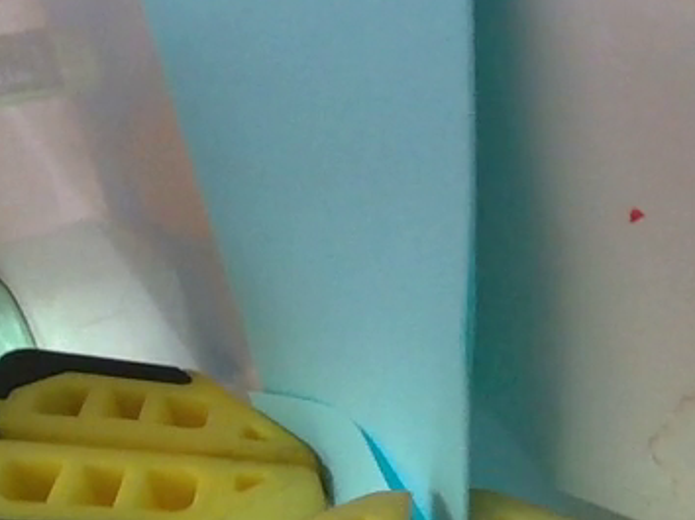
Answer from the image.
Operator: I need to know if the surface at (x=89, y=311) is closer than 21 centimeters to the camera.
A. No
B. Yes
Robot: A.
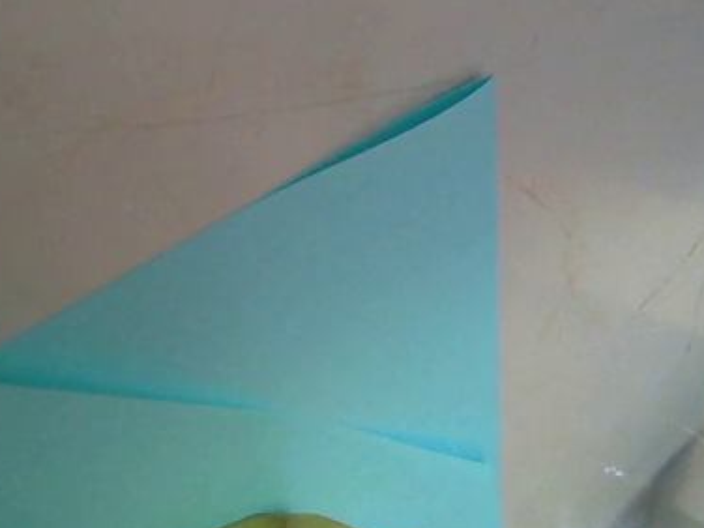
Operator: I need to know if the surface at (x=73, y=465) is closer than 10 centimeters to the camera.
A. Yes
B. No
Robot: A.
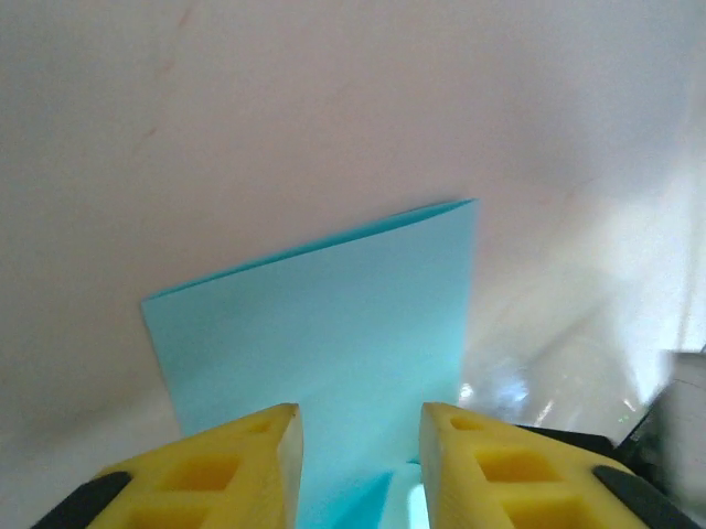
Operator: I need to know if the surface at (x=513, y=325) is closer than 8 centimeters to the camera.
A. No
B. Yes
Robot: A.
